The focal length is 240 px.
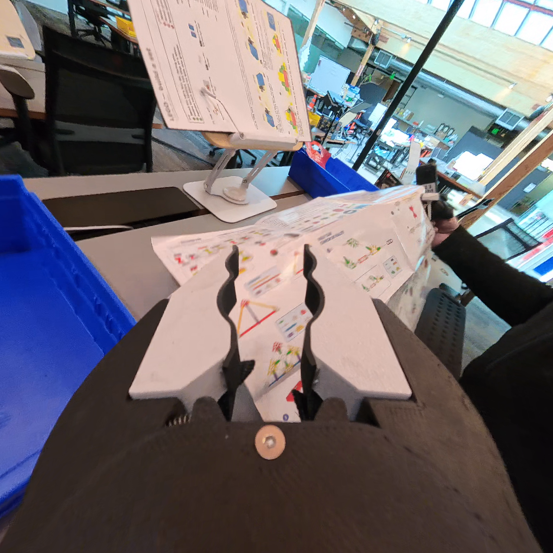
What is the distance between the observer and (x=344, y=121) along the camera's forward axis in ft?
11.16

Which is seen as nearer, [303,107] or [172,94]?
[172,94]

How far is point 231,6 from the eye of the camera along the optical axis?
45.6 cm

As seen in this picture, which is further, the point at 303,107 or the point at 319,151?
the point at 319,151

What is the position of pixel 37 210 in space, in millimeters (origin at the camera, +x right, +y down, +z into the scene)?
(-266, -75, 264)

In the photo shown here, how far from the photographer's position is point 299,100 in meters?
0.63

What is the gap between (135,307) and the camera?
0.33 metres

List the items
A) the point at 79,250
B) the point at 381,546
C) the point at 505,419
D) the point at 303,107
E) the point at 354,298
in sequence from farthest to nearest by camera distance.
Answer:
the point at 303,107
the point at 505,419
the point at 79,250
the point at 354,298
the point at 381,546

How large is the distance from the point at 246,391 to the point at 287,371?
0.381 ft

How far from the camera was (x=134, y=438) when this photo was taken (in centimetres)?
5.3

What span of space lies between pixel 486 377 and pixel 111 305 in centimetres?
50.3

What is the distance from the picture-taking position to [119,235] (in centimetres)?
40.8

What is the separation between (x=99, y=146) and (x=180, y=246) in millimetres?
1416

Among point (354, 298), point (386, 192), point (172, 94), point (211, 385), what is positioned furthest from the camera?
point (386, 192)

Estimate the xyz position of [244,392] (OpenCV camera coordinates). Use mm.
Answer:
(-42, 148, 313)

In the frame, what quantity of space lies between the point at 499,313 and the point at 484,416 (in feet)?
1.14

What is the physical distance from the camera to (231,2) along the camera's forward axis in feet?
1.49

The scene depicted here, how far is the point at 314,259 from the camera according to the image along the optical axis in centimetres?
11.8

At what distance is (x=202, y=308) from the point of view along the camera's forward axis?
0.288 ft

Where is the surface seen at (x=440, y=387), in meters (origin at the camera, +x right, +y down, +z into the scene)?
(0.042, 0.028, 0.064)

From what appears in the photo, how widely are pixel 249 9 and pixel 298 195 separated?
1.467ft

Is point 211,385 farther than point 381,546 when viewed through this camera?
Yes

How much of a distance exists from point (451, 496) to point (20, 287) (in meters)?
0.42
